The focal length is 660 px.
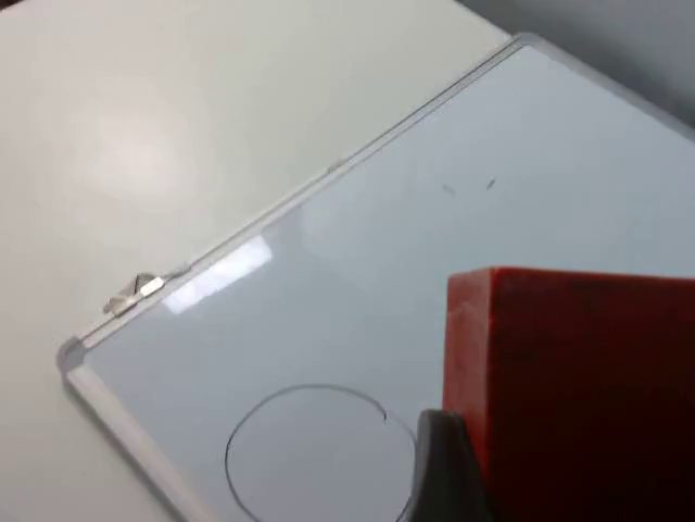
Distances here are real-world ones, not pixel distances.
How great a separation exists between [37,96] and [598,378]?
2.298 ft

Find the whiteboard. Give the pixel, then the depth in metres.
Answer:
(434, 249), 0.572 metres

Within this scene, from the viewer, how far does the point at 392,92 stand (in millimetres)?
695

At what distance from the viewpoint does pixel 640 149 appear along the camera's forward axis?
0.65m

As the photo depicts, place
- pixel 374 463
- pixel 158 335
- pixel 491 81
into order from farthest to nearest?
pixel 491 81 → pixel 158 335 → pixel 374 463

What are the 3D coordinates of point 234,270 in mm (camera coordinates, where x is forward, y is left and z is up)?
(554, 94, 8)

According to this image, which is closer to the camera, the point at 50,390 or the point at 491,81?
the point at 50,390

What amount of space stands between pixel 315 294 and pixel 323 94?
9.94 inches

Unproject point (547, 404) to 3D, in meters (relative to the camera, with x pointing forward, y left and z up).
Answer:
(0.095, -0.029, -0.018)

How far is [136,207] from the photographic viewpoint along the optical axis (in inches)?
23.46

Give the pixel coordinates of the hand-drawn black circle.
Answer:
[231,461]

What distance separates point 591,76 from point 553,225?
0.22m

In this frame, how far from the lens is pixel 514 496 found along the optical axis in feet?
0.31

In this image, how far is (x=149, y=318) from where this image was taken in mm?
526

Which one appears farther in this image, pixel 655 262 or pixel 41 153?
pixel 41 153

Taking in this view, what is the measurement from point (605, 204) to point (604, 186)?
23mm

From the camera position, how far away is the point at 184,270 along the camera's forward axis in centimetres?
55.3

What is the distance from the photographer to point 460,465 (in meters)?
0.10

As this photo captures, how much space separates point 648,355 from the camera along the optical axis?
9.6 cm

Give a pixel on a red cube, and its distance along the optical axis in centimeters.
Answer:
(576, 392), 9.5 centimeters
